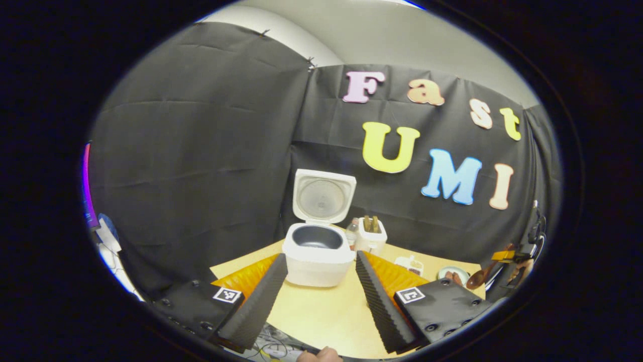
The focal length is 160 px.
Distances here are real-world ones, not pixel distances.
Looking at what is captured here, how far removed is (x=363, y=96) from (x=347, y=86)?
0.185m

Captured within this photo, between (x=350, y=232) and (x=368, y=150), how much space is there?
0.594 m

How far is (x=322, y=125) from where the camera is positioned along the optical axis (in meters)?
1.154

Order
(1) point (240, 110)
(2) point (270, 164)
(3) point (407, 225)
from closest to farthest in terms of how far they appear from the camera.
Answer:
(1) point (240, 110) → (3) point (407, 225) → (2) point (270, 164)

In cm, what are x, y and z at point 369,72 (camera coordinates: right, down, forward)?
(36.6, -97.9, 92.3)

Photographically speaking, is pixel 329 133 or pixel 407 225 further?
pixel 329 133

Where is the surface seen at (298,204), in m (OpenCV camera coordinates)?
(-0.112, 0.117, 0.721)

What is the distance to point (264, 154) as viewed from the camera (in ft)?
3.417

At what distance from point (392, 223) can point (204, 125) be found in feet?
4.288

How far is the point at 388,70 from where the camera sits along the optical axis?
2.775ft

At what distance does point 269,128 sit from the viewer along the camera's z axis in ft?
3.342

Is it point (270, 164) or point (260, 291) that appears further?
point (270, 164)

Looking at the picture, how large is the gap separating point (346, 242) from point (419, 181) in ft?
2.032

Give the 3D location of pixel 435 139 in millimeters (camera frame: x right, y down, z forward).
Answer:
(684, -300, 759)

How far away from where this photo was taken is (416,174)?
2.806 feet

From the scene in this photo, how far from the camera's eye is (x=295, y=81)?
107.2 centimetres

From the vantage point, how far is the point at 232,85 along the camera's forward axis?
65.7 cm

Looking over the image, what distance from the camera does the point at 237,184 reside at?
90.3cm

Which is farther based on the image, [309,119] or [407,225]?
[309,119]

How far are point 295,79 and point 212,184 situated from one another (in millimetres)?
1118

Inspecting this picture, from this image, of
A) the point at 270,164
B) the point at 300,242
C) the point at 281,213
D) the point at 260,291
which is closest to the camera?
the point at 260,291

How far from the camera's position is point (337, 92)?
108.1 centimetres

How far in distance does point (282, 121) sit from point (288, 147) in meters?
0.246
